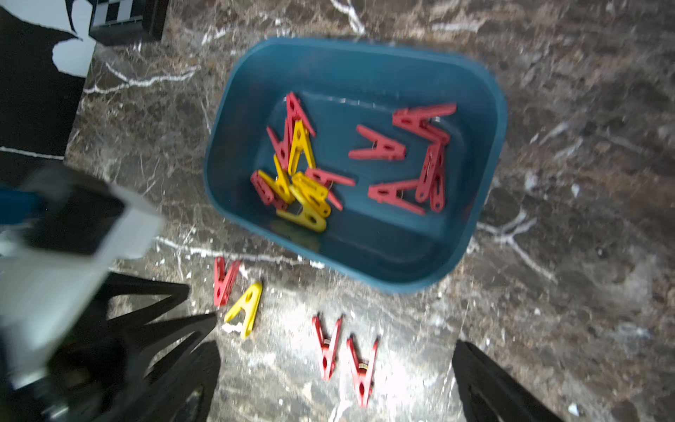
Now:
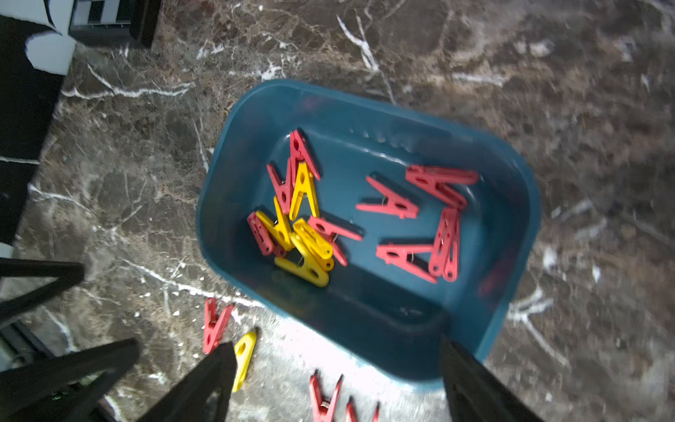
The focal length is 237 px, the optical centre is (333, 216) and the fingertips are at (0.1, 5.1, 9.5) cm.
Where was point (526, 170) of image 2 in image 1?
[495, 87]
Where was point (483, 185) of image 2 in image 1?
[461, 116]
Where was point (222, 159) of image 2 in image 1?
[224, 117]
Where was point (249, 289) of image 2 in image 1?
[260, 229]
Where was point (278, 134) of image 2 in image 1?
[276, 98]
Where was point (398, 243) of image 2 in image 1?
[388, 181]
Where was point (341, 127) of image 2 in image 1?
[332, 83]
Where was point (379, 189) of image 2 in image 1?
[368, 136]
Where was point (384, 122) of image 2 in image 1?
[369, 66]
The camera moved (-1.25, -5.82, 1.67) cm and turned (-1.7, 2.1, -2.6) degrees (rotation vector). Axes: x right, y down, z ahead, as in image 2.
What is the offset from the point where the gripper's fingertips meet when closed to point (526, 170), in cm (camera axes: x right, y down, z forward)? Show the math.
Same point in image 1: (495, 87)
Lens distortion: small
Without the rotation = (495, 87) rotated by (1.7, -2.1, 2.6) degrees = (491, 88)
Disparity in y = 88 - 170 = -82 px
Pixels from centre = 88 - 216 = -128 px
Depth = (focal length * move down - pixels from centre * move ahead) / disparity = (237 * (-5.82) - (-128) * 1.67) / (-82) = (-1379.34 - (-213.76)) / (-82) = -1165.58 / (-82) = 14.2 cm
Right of the camera ~ 11.6 cm
Down from the camera ~ -2.6 cm
From the fingertips = (right, down, depth) - fingertips = (11.6, -2.6, 14.2) - (0.1, 5.1, 9.5) = (11.5, -7.7, 4.7) cm
If I closed now, would that point be between the fingertips? no
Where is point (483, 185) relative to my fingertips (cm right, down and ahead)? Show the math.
Same point in image 1: (461, 116)
Lens distortion: small, but non-square pixels can throw off triangulation
Estimated depth ~ 19.0 cm
Right of the camera ~ 12.0 cm
Down from the camera ~ -2.3 cm
From the fingertips = (right, down, depth) - fingertips = (12.0, -2.3, 19.0) - (0.1, 5.1, 9.5) = (11.9, -7.4, 9.5) cm
If I closed now, would that point be between the fingertips? no
